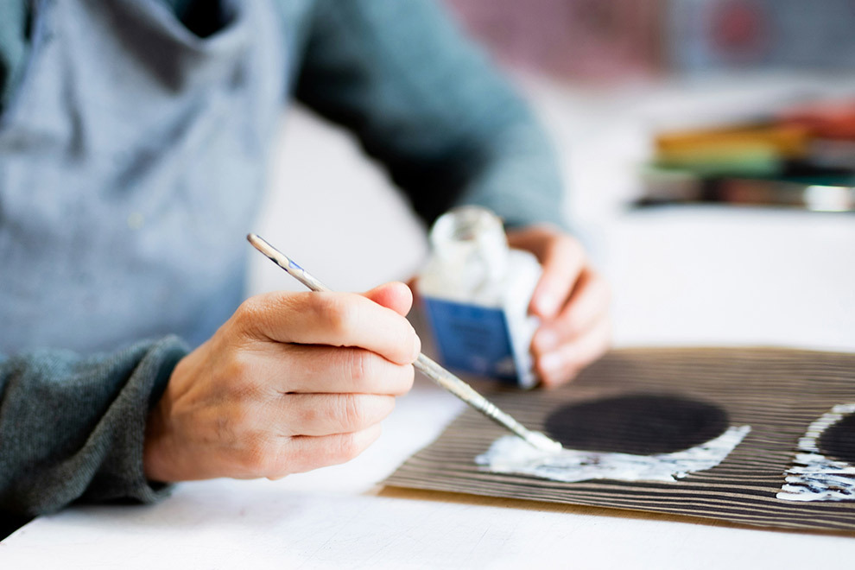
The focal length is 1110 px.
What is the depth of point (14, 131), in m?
0.605
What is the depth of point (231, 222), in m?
0.742
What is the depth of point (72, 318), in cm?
66.0
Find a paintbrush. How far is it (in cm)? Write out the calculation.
Location: (422, 360)
Endpoints: (246, 238), (552, 451)
Size in pixels = √((552 − 246)² + (451 − 238)²) = 373 px
Real size ≈ 17.0 cm
Distance = focal length × real size / size in pixels = 1110 × 17.0 / 373 = 50.6 cm
